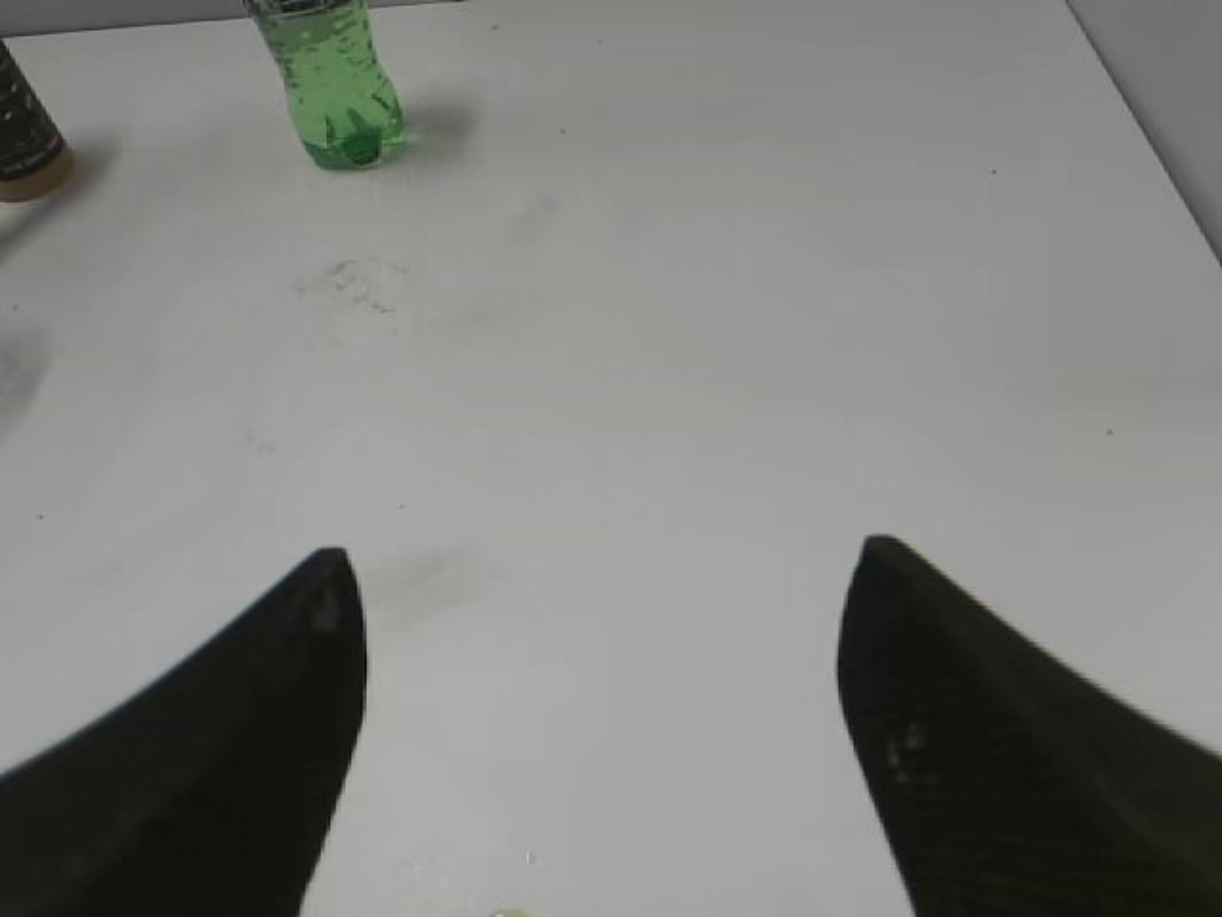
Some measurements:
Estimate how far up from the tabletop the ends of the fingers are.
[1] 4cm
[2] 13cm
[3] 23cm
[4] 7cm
[3] 23cm
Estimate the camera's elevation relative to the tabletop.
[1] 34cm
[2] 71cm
[1] 34cm
